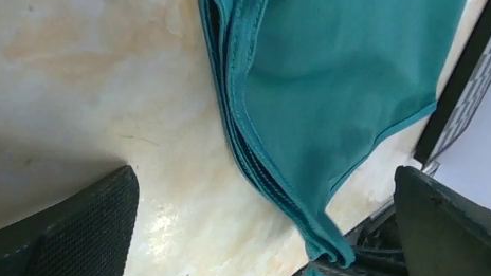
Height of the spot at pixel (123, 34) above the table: 0.000 m
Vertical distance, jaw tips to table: 0.035 m
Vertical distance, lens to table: 0.093 m
